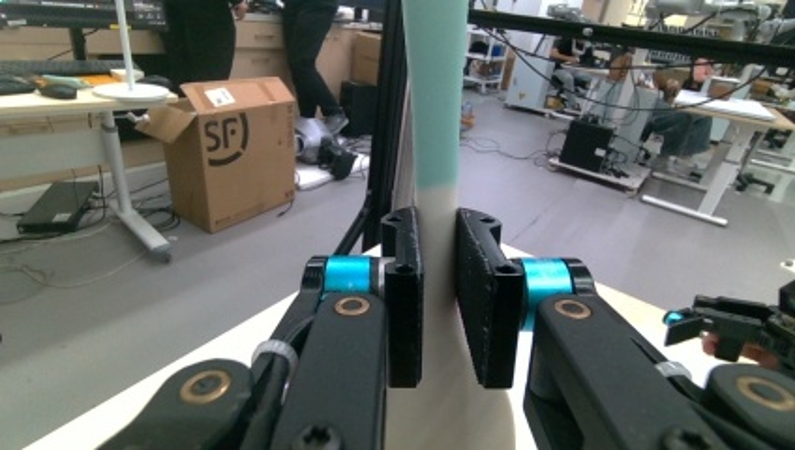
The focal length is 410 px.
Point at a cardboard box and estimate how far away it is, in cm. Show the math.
Pixel: (224, 130)
Endpoints: (202, 83), (257, 212)
Size in the image = sqrt((257 - 202)^2 + (212 - 83)^2) = 140 px
Actual size: about 62.6 cm
Distance = focal length * actual size / size in the image = 410 * 62.6 / 140 = 183.3 cm
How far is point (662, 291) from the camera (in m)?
1.813
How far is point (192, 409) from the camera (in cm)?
5.0
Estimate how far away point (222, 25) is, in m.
2.075
